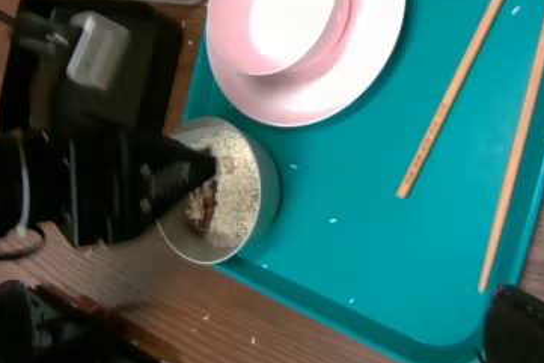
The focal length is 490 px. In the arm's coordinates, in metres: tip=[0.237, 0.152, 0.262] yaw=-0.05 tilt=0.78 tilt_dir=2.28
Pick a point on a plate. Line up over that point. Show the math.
Plate: at (293, 100)
Where the gripper would land: (491, 222)
Offset right in the picture: about -0.145 m
Offset up in the picture: about 0.093 m
Picture right, in the arm's axes = (cos(yaw), sin(yaw)) = (cos(-0.05), sin(-0.05)) = (0.999, -0.050)
Picture up, in the arm's axes = (-sin(yaw), cos(yaw)) = (0.050, 0.999)
Move = offset right * picture right + offset up * picture up = -0.145 * (0.999, -0.050) + 0.093 * (0.050, 0.999) = (-0.140, 0.100) m
Goal = tip + move = (0.237, 0.152) + (-0.140, 0.100) = (0.097, 0.252) m
Distance to move = sqrt((-0.140)^2 + 0.100^2) = 0.172 m
Lined up before the move (within 0.02 m)? 0.172 >= 0.02, so no
